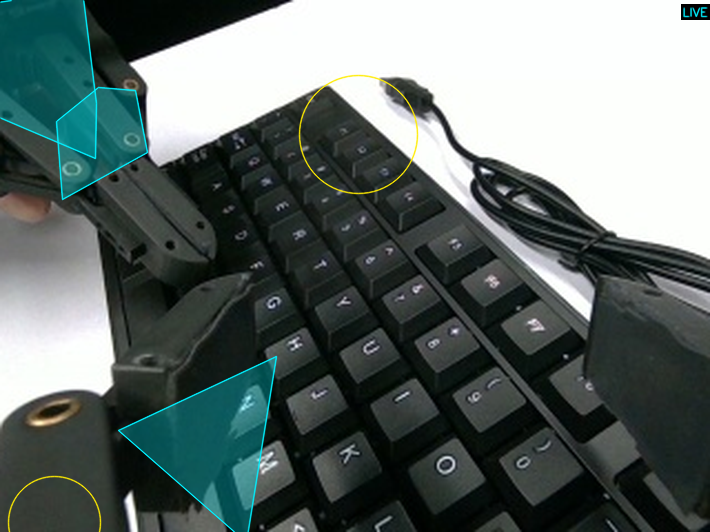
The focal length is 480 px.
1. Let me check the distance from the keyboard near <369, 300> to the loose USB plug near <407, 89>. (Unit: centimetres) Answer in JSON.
{"result_cm": 13.6}
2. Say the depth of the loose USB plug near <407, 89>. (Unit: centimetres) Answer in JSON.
{"result_cm": 24.3}
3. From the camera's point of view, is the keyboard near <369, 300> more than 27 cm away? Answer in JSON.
{"result": false}
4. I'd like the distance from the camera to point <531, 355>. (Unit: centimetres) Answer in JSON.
{"result_cm": 12.2}
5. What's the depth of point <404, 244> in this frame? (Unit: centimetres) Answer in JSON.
{"result_cm": 16.3}
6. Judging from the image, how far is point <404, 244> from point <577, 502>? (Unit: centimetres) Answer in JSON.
{"result_cm": 9.0}
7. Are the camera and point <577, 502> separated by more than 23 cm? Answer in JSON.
{"result": false}
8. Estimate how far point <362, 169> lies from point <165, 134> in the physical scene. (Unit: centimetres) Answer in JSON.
{"result_cm": 15.3}
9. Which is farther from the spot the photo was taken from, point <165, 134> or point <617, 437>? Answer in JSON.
{"result": "point <165, 134>"}
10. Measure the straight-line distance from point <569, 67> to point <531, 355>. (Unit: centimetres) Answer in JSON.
{"result_cm": 18.7}
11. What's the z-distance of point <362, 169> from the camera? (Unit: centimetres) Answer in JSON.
{"result_cm": 19.4}
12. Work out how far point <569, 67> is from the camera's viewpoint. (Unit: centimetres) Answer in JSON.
{"result_cm": 24.4}
